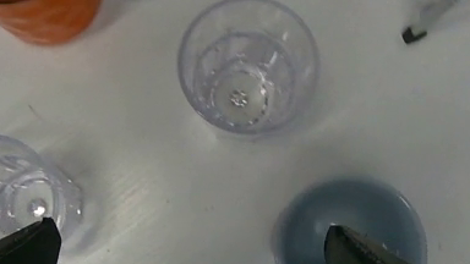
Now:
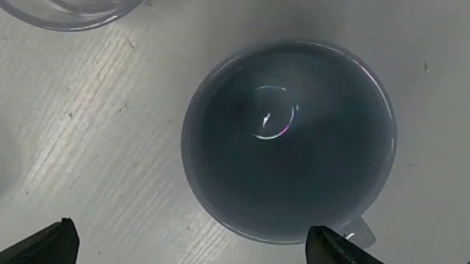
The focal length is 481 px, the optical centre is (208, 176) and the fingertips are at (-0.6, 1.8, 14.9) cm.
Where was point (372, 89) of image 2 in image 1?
[407, 213]
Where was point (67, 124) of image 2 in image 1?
[163, 207]
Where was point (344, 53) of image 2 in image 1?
[393, 190]
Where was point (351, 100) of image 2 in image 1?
[390, 227]
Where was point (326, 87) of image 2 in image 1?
[374, 214]
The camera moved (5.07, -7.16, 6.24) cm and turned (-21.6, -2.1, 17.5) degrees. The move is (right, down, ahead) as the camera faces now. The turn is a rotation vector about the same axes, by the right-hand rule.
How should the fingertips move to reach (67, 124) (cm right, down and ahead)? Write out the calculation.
Match in image 1: (163, 207)
Lens distortion: small
Corrected for the turn = (163, 207) rotated by (21.6, 2.1, -17.5) degrees = (162, 34)
Parallax in x = 162 - 67 = 95 px
Pixels from centre = 162 - 208 = -46 px
Depth = (focal length * move right - pixels from centre * move ahead) / parallax = (481 * 5.07 - (-46) * 6.24) / 95 = (2438.67 - (-287.04)) / 95 = 2725.71 / 95 = 28.7 cm
Right of the camera = (x - centre x) * depth / focal length = (67 - 208) * 28.7 / 481 = -8.4 cm
Down from the camera = (y - centre y) * depth / focal length = (124 - 176) * 28.7 / 481 = -3.1 cm
From the fingertips = (right, down, depth) - fingertips = (-8.4, -3.1, 28.7) - (-0.6, 1.8, 14.9) = (-7.8, -4.9, 13.8) cm
Between the fingers? no
